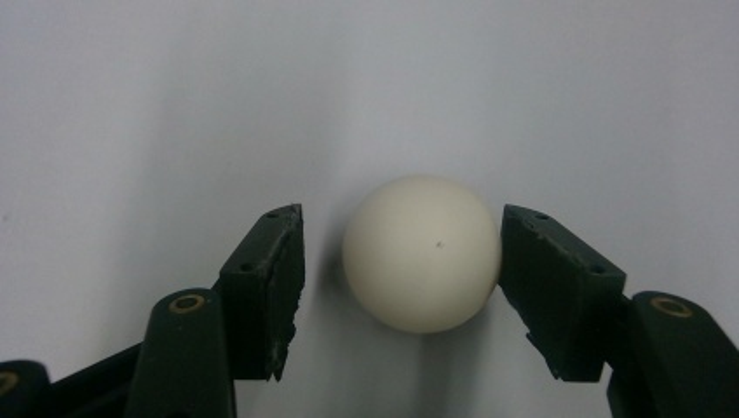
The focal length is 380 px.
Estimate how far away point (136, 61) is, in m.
0.132
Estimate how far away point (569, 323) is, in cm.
6.7
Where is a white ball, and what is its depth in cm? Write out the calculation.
Location: (422, 239)
Edge pixels: (344, 254), (499, 254)
Size in the image = 499 - 344 = 155 px
True size ~ 3.7 cm
Distance from the camera = focal length * true size / size in the image = 380 * 3.7 / 155 = 9.1 cm
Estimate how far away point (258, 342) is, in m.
0.066
